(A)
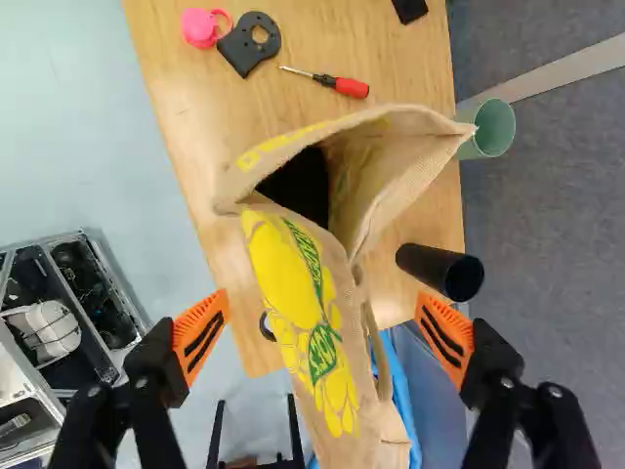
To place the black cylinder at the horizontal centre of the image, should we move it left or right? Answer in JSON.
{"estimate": "left"}
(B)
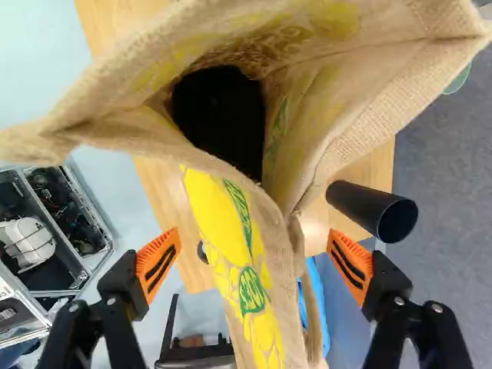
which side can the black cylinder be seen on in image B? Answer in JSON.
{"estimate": "right"}
